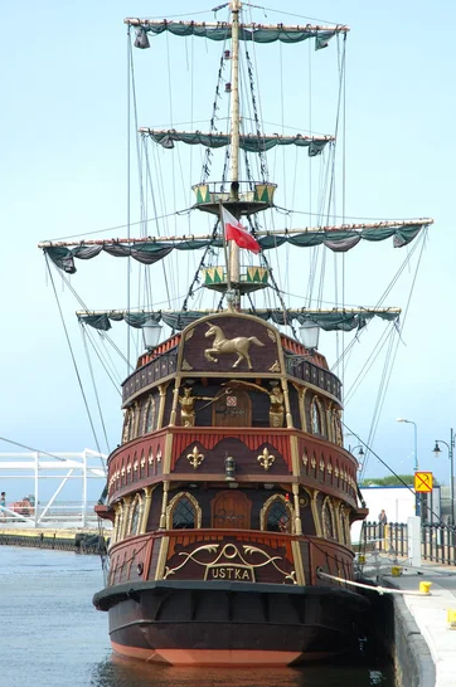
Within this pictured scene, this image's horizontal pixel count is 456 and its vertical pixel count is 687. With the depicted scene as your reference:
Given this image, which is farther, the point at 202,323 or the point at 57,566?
the point at 57,566

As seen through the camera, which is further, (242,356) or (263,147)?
(263,147)

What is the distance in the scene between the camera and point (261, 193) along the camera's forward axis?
35.3 metres

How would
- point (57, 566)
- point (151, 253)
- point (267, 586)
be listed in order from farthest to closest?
point (57, 566)
point (151, 253)
point (267, 586)

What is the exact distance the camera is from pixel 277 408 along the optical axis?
2394 cm

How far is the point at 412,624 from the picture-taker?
1971cm

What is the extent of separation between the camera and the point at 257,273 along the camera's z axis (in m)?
37.5

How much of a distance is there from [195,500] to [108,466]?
225 inches

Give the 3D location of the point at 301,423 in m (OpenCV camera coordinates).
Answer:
(1.33, 1.45, 24.25)

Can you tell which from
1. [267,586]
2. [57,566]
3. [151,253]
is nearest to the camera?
[267,586]

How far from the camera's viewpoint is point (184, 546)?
2296 cm

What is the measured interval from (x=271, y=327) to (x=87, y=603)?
2002 centimetres

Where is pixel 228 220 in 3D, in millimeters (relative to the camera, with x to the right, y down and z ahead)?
(12, -2418, 26417)

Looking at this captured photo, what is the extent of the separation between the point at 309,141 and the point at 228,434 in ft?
67.1

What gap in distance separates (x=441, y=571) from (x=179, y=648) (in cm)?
1165

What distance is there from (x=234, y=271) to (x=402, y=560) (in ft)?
34.8

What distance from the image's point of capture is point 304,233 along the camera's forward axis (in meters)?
37.2

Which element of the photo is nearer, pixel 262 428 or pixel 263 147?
pixel 262 428

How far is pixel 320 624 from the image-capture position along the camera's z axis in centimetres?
2308

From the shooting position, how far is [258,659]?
22.7 m

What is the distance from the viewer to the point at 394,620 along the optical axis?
76.1 ft

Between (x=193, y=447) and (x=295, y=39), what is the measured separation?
18.5 metres

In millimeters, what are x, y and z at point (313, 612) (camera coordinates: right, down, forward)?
(1459, 4615, 22955)
